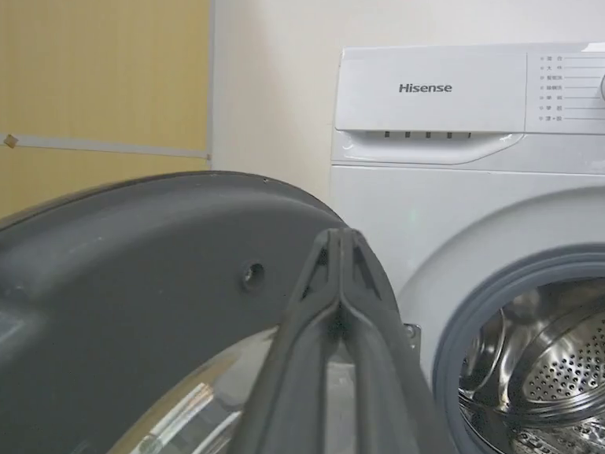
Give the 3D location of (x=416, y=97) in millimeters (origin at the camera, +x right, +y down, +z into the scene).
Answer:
(116, -134, 383)

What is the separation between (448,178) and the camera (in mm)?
388

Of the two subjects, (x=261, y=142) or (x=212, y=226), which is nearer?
(x=212, y=226)

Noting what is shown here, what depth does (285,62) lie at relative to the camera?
91.7cm

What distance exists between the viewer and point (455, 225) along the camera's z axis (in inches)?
15.44

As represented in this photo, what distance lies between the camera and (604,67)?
12.67 inches

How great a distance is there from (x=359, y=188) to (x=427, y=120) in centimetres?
10.3

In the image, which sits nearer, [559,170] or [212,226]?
[212,226]

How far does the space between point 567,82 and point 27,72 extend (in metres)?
0.744

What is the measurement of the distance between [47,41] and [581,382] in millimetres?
1099

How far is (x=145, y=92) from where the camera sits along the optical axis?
83.8 cm

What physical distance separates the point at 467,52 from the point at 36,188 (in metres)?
0.683

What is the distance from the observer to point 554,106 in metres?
0.340

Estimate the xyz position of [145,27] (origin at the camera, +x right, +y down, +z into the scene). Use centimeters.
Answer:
(-32.1, -40.9, 80.5)

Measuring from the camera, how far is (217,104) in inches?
39.64

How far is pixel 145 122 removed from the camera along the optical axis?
0.851 metres

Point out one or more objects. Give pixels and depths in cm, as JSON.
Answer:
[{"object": "door", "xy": [84, 259], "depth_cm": 17.5}]

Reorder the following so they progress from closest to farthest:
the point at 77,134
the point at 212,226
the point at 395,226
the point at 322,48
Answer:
the point at 212,226, the point at 395,226, the point at 77,134, the point at 322,48
